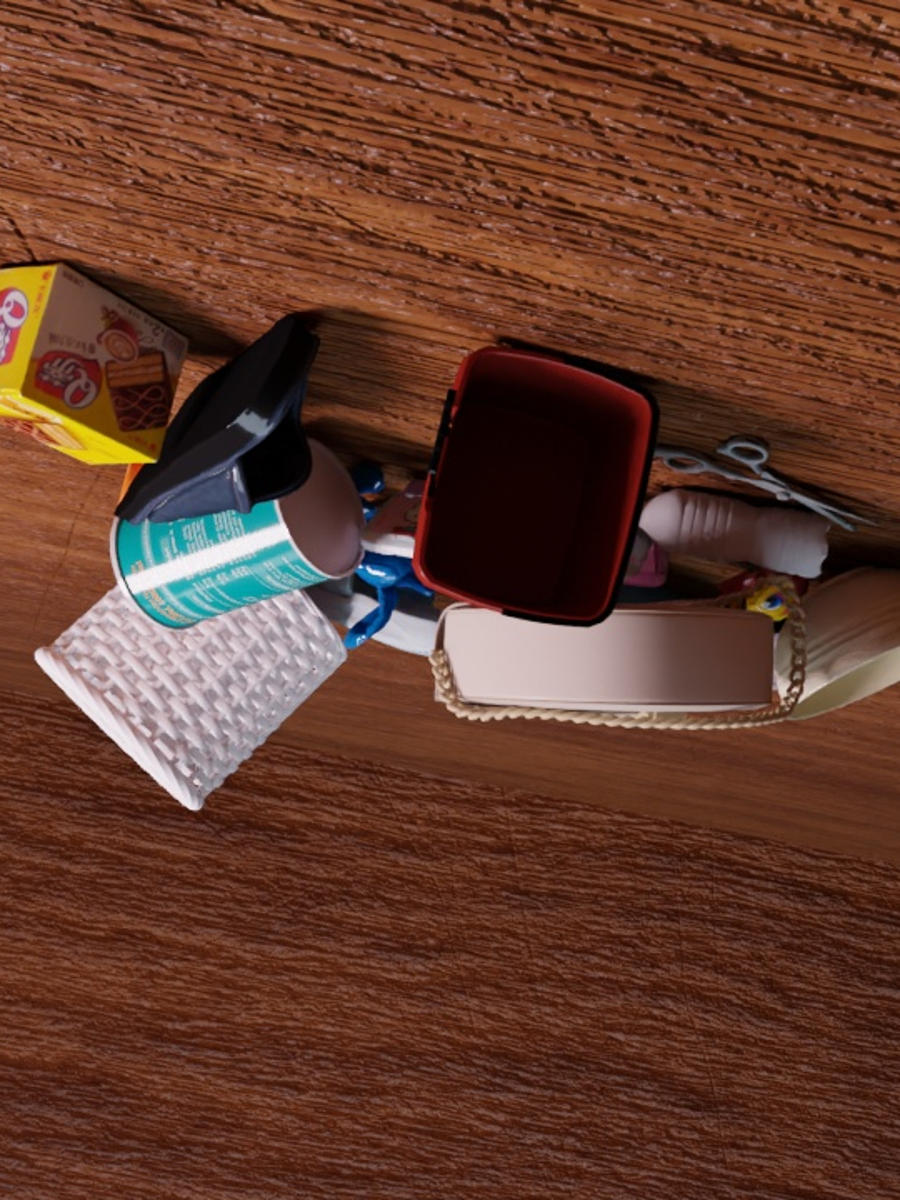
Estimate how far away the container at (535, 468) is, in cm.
84.8
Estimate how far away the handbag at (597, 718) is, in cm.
103.9
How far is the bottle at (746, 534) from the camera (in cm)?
103.4
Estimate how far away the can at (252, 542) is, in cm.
106.6
